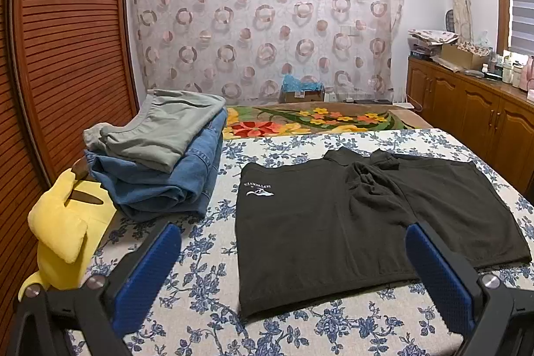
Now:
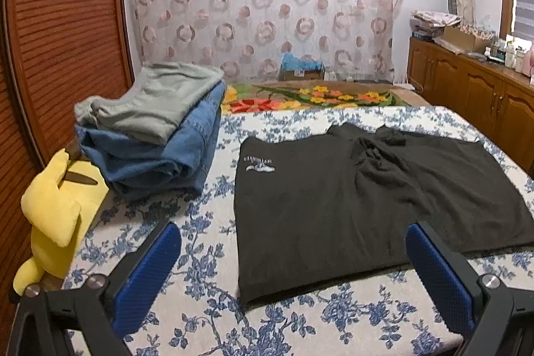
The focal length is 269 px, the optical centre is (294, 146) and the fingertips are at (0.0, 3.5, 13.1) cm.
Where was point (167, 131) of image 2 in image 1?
[172, 159]
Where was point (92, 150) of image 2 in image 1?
[102, 175]
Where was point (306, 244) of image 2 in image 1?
[302, 264]
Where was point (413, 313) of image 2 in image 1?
[400, 327]
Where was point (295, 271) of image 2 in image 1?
[291, 289]
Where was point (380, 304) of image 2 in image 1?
[369, 319]
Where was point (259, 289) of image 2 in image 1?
[258, 304]
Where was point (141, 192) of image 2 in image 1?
[148, 215]
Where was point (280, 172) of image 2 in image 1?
[279, 197]
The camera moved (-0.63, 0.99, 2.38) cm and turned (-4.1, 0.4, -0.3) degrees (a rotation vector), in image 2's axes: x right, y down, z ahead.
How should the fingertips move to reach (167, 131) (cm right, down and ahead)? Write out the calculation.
Same point in image 1: (172, 159)
Lens distortion: small
Corrected for the turn = (172, 159) rotated by (4.1, -0.4, 0.3) degrees = (170, 139)
Parallax in y = 139 - 131 = 8 px, too small to triangulate
Depth by eye ≈ 27.5 cm
Right of the camera ≈ -14.1 cm
Down from the camera ≈ -1.7 cm
From the fingertips = (right, down, depth) - fingertips = (-14.1, -1.7, 27.5) - (0.0, 3.5, 13.1) = (-14.1, -5.2, 14.4) cm
Would closing now pinch that exact spot? no
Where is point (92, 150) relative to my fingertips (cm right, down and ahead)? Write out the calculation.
Same point in image 1: (102, 175)
Lens distortion: too large to triangulate
Depth by eye ≈ 24.1 cm
Right of the camera ≈ -22.8 cm
Down from the camera ≈ 0.5 cm
From the fingertips = (right, down, depth) - fingertips = (-22.8, 0.5, 24.1) - (0.0, 3.5, 13.1) = (-22.8, -3.0, 11.0) cm
Would closing now pinch that exact spot? no
